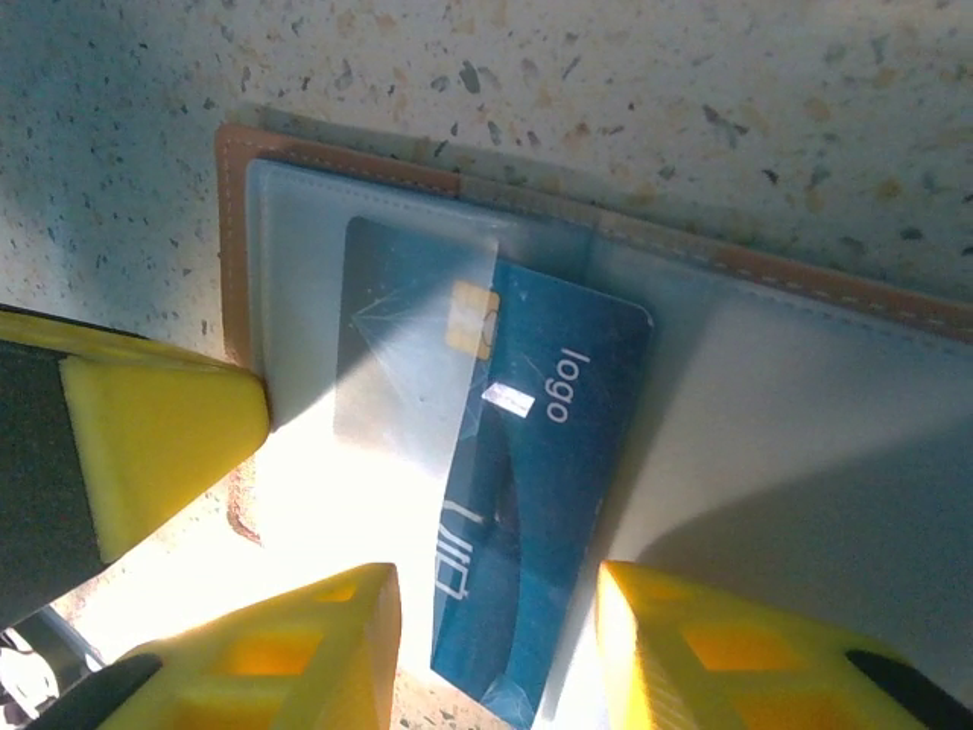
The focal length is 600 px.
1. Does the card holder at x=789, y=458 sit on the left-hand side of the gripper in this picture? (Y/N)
N.
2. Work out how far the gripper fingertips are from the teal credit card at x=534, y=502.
About 15 millimeters.
